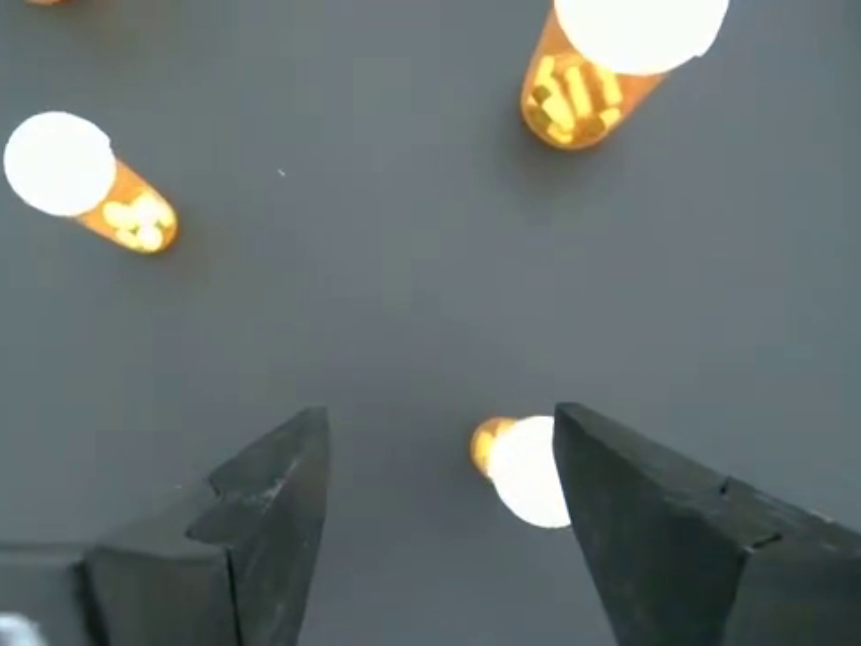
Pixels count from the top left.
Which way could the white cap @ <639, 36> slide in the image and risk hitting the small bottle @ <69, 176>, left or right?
left
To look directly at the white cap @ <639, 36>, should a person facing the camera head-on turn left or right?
left
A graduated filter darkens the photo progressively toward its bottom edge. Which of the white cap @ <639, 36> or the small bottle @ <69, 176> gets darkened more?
the small bottle
